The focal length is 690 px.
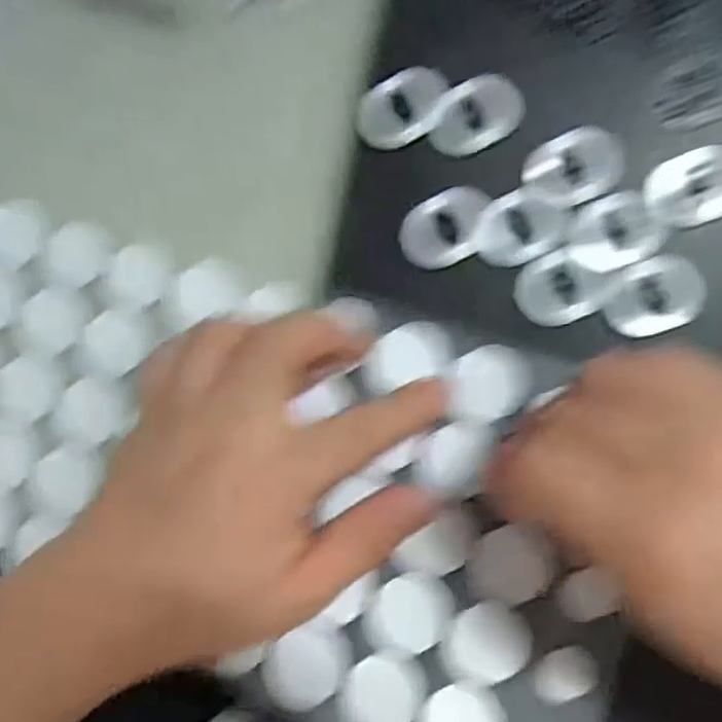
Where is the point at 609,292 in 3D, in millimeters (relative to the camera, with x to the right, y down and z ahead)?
(97, -27, 268)

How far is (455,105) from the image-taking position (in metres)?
0.280

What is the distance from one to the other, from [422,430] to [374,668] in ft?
0.303

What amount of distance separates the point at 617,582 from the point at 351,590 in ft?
0.375

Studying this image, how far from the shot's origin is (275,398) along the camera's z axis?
0.242m

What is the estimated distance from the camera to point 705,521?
0.175 m

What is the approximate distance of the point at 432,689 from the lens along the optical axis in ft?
0.853

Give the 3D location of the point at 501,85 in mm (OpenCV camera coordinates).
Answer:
(57, -111, 278)

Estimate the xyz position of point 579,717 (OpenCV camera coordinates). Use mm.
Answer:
(81, 132, 254)

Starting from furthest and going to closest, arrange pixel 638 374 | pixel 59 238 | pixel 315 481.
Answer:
pixel 59 238
pixel 315 481
pixel 638 374

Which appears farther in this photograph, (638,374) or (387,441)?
(387,441)

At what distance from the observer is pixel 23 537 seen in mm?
292

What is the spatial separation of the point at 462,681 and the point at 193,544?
0.114 metres

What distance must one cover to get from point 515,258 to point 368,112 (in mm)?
86

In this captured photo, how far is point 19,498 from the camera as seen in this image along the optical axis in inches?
11.55

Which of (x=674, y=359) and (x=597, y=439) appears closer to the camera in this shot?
(x=597, y=439)

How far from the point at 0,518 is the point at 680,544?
26.4cm

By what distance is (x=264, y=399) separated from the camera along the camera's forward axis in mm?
241

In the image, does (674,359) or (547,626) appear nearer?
(674,359)

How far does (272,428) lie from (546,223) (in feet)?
0.443

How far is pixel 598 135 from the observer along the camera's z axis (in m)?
0.275

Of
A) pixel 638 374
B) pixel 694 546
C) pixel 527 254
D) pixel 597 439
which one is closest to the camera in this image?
pixel 694 546

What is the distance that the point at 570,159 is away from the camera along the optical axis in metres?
0.274
